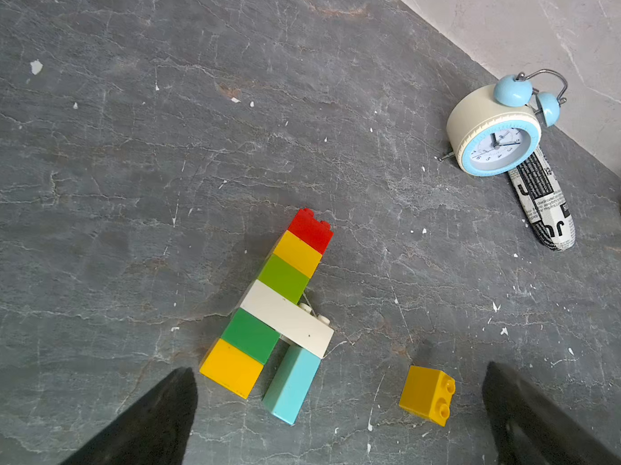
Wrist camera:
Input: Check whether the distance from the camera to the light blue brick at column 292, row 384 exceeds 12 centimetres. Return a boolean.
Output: true
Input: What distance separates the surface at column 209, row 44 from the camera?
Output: 0.274 metres
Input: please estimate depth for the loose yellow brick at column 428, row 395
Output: 0.223 metres
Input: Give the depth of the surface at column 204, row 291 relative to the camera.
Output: 0.222 metres
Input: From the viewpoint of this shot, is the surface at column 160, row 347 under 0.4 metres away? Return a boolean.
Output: true
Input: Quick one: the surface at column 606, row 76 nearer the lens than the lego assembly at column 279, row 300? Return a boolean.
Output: false
